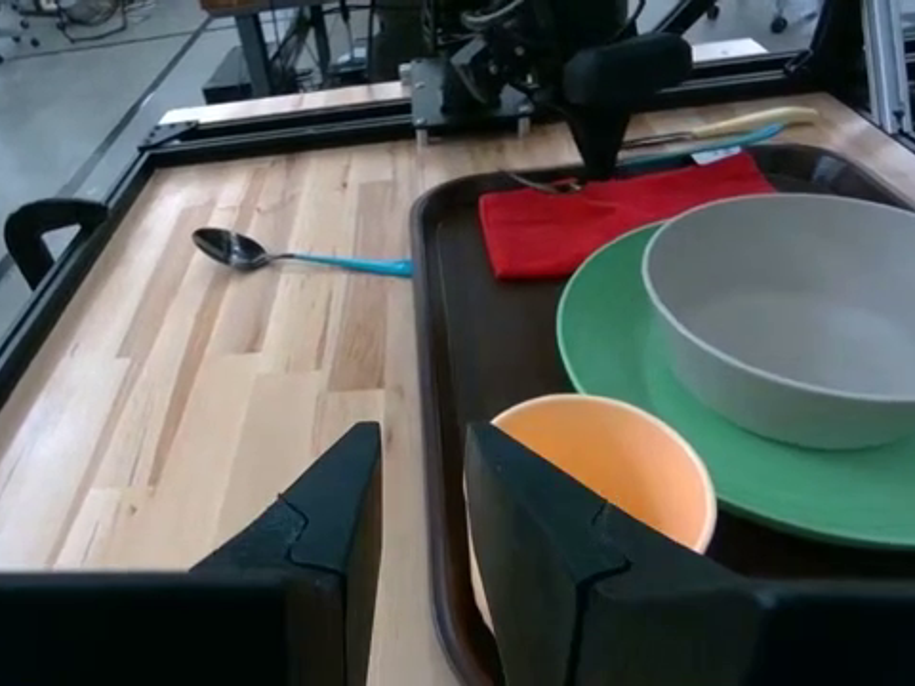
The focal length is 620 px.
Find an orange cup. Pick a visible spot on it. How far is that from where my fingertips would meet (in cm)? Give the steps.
Where the fingertips would meet: at (433, 456), depth: about 11.0 cm
Orange cup: at (624, 454), depth: about 25.5 cm
Ahead = object depth - fingertip depth = 25.5 - 11.0 = 14.5 cm
Right of the fingertips: about 9.2 cm
Down from the fingertips: about 2.5 cm
Total distance = sqrt(ahead^2 + right^2 + down^2) = sqrt(14.5^2 + 9.2^2 + 2.5^2) = 17.4 cm
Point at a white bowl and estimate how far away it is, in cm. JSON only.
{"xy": [814, 288], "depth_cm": 37.8}
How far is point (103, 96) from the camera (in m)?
3.862
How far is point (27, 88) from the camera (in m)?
4.243
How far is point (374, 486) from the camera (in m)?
0.091
